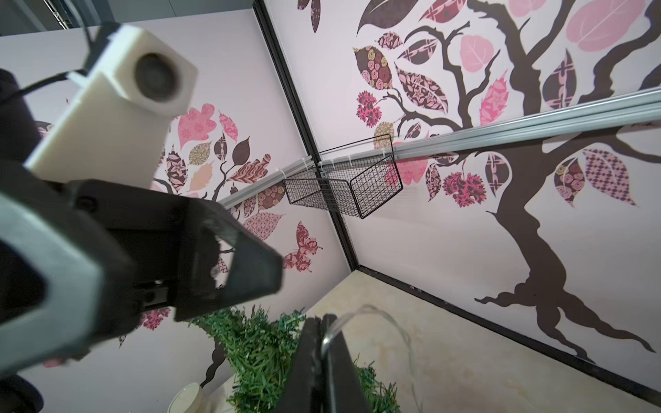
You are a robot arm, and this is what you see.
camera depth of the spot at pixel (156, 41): 11.4cm.
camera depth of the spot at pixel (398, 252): 75.0cm.
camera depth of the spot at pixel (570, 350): 45.6cm.
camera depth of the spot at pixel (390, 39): 47.9cm.
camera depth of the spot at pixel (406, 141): 55.9cm.
